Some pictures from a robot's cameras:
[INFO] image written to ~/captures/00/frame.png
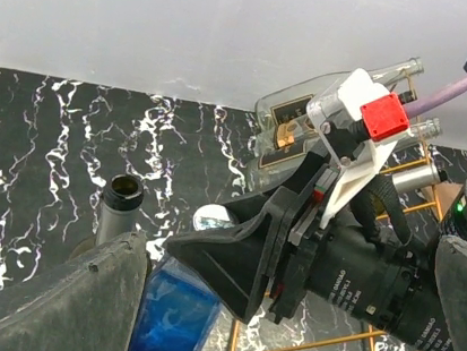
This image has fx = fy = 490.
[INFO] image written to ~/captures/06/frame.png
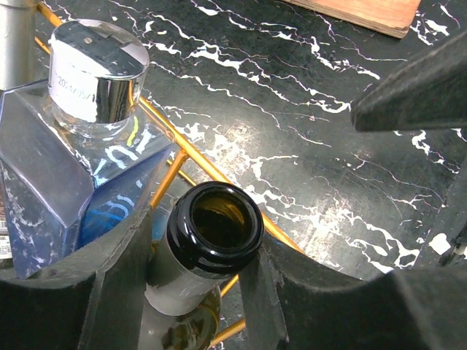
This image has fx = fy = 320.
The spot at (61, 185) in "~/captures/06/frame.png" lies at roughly 5 inches from the camera.
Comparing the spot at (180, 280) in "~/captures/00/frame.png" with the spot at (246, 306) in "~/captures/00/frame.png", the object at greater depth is the spot at (180, 280) in "~/captures/00/frame.png".
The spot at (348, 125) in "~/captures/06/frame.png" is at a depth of 15 inches.
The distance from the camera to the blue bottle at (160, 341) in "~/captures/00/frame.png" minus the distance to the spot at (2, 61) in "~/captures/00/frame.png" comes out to -17 inches.
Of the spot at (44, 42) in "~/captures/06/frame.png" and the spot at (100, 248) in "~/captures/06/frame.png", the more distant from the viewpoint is the spot at (44, 42) in "~/captures/06/frame.png".
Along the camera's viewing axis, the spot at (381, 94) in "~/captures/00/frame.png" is 10 inches out.
